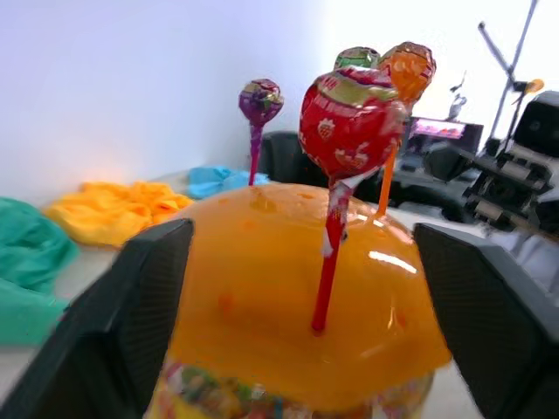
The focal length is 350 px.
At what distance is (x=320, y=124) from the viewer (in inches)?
3.45

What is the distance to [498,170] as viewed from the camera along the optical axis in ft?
0.911

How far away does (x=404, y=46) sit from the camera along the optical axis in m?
0.165

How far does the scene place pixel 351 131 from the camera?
85 millimetres

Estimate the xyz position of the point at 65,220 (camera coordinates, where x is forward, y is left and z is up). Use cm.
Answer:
(50.2, 31.3, -1.3)

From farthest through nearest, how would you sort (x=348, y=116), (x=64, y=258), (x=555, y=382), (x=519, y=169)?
(x=64, y=258) > (x=519, y=169) > (x=348, y=116) > (x=555, y=382)

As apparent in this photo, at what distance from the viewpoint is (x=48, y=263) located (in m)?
0.406

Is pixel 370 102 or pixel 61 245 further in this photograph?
pixel 61 245

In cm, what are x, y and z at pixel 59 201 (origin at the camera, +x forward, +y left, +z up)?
(57.8, 37.1, 1.7)

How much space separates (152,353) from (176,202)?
0.557 m

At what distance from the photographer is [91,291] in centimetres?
6.4

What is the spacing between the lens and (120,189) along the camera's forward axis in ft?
2.033

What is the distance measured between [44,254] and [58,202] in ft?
0.659

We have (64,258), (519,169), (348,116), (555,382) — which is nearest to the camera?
(555,382)

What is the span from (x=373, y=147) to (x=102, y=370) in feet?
0.250

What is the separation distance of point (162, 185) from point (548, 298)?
0.656 m

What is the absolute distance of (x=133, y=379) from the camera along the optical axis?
0.065 meters

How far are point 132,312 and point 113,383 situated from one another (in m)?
0.014

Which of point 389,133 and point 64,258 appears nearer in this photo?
point 389,133

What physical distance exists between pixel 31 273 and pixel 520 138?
49.8 centimetres

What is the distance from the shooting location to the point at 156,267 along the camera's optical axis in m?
0.073

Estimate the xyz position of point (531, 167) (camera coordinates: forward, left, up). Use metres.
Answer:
(0.270, -0.201, 0.035)

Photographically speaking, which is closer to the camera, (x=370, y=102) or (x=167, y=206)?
(x=370, y=102)
